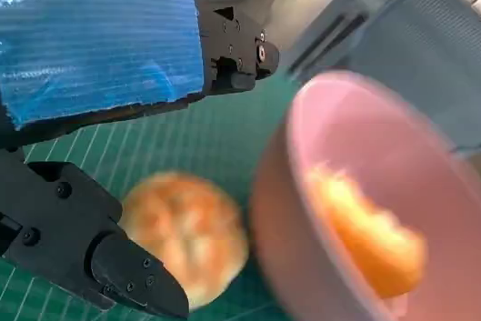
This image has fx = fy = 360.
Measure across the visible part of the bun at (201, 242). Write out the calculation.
Actual size ~ 7.1 cm
Edges: (146, 177), (233, 279)
Size in pixels = sqrt((233 - 146)**2 + (279 - 177)**2) = 134 px
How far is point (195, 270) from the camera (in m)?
0.168
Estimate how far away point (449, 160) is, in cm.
28.1
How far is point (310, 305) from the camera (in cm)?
16.7
